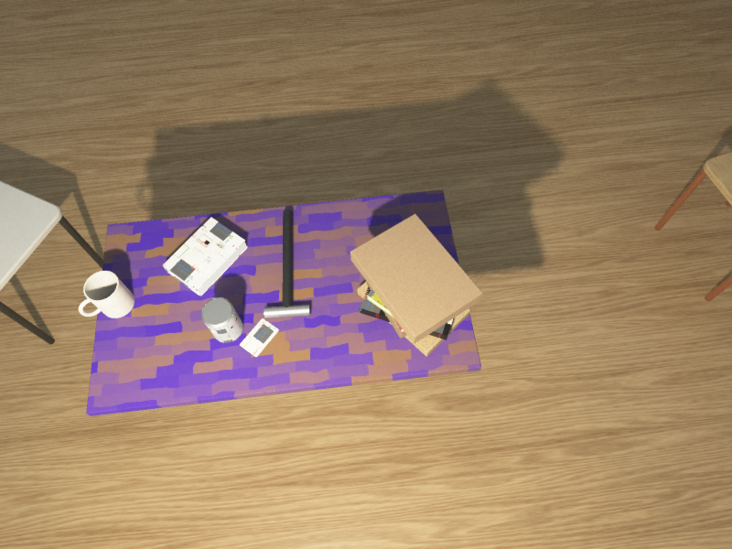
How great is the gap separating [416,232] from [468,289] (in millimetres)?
180

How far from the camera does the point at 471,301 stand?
3.988 ft

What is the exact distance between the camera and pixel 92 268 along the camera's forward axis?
252.9 cm

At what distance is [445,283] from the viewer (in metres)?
1.229

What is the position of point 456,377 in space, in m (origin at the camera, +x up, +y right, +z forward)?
(-0.417, 0.365, 2.270)

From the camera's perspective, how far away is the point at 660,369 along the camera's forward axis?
2.271 metres

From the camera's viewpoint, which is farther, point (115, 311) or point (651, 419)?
point (651, 419)

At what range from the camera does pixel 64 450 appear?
2164mm

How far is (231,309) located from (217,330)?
0.196 ft

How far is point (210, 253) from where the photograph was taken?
56.49 inches

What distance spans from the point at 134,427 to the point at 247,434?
1.463 feet

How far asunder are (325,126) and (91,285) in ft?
5.845

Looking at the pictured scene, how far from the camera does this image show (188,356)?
1.347 m

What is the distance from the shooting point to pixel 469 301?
3.964ft

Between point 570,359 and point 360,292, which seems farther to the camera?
point 570,359

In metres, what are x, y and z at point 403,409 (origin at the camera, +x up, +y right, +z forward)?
(-0.533, 0.146, 2.214)

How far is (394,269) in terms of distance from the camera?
4.089ft

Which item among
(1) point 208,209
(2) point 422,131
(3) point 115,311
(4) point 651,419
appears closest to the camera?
(3) point 115,311

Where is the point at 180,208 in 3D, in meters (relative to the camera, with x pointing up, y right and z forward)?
(0.316, -0.882, 2.671)

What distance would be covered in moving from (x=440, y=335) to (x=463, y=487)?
1021 millimetres

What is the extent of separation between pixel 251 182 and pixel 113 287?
140.5cm

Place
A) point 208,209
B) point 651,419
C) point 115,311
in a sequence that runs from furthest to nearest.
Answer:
point 208,209 → point 651,419 → point 115,311

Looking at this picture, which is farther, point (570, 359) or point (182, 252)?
point (570, 359)
